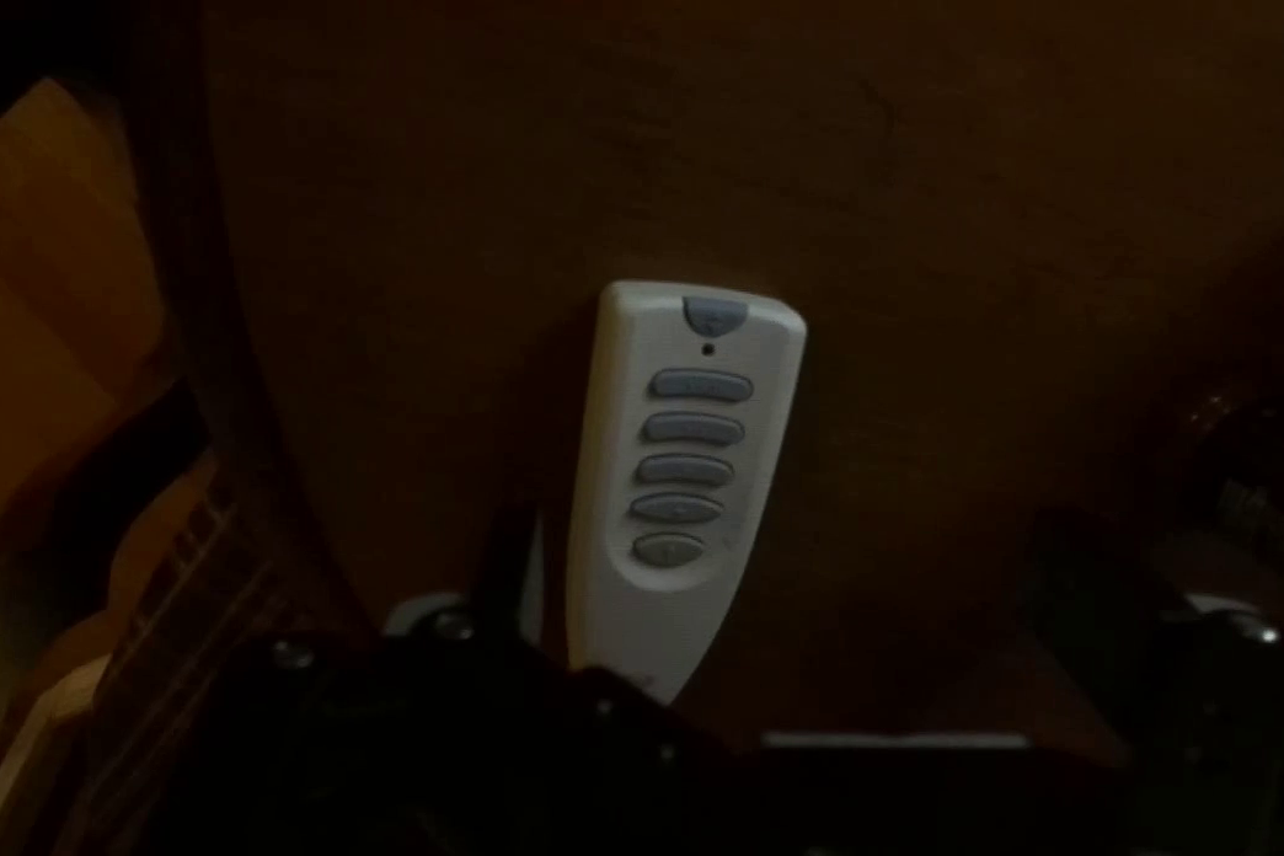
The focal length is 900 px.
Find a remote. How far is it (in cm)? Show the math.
Position in the image: (691, 480)
Opposite edges: (578, 474), (763, 508)
Size in pixels = sqrt((763 - 578)^2 + (508 - 474)^2) = 188 px
True size ≈ 4.9 cm
Distance from the camera = focal length * true size / size in pixels = 900 * 4.9 / 188 = 23.5 cm
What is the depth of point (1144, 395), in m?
0.27
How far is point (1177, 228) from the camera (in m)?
0.24
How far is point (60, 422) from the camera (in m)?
1.03
